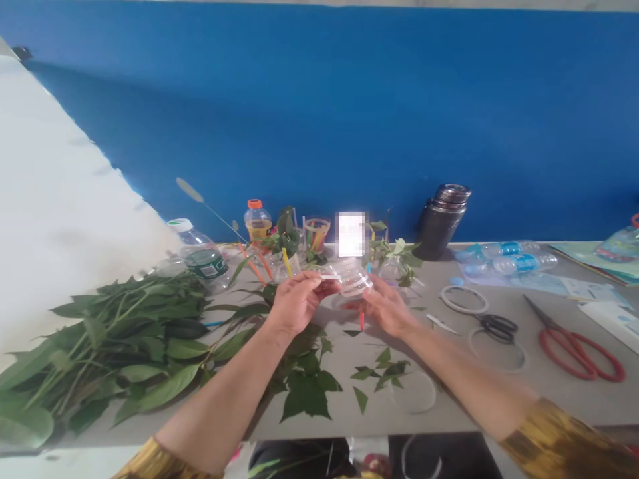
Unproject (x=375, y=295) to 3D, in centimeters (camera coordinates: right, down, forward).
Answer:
(8.7, 11.6, 31.6)

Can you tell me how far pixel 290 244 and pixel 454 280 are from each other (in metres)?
0.405

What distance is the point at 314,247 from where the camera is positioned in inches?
23.03

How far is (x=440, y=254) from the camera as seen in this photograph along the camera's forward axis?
0.551 m

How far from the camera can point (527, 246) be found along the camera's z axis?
1.691ft

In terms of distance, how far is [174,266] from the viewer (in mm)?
522

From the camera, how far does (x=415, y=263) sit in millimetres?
554

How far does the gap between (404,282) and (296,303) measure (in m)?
0.216

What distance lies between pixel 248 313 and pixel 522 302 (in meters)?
0.582

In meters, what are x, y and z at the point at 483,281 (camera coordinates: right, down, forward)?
(0.404, 0.138, 0.475)

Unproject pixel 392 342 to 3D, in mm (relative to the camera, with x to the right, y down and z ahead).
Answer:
(130, 245, 364)

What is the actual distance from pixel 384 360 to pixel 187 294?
416mm

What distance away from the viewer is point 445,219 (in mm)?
457

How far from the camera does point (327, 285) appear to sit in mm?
352

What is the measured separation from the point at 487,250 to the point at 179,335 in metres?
0.755

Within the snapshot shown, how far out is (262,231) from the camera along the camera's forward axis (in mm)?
566

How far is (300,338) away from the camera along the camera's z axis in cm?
38.6

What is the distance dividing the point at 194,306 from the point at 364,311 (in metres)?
0.329
